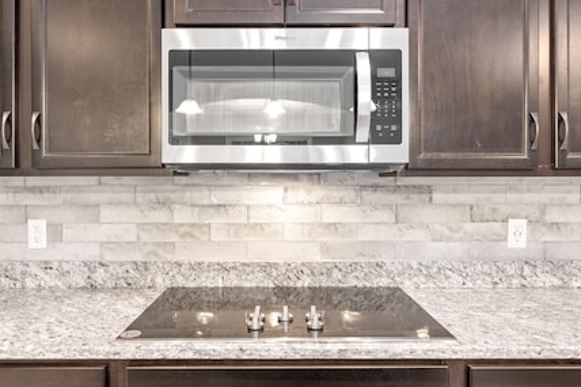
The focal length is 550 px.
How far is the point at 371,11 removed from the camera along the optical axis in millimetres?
1790

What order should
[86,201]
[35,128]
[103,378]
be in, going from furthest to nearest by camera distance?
[86,201], [35,128], [103,378]

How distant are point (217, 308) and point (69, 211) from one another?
79 cm

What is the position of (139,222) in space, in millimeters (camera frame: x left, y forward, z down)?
(610, 2223, 114)

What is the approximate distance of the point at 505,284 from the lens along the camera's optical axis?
223 cm

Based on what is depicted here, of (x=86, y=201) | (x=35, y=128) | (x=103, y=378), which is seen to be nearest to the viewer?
(x=103, y=378)

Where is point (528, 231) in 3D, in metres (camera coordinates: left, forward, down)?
(-0.96, 2.25, 0.15)

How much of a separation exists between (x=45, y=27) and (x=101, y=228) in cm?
80

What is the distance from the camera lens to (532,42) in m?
1.89

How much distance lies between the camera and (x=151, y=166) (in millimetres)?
1907

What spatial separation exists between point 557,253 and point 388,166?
912 millimetres

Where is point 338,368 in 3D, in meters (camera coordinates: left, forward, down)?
(-0.13, 1.54, 0.48)

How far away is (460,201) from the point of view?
2239 mm

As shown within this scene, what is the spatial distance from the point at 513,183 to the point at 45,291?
1.91 meters

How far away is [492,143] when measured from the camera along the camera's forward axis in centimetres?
190

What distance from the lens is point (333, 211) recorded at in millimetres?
2233

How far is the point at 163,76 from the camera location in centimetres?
176

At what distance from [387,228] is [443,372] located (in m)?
0.77

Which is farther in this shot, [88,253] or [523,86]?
[88,253]

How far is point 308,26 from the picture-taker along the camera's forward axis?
1.80 m

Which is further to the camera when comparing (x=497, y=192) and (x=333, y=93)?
(x=497, y=192)

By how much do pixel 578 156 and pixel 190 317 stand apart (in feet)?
4.65

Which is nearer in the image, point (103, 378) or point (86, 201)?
point (103, 378)
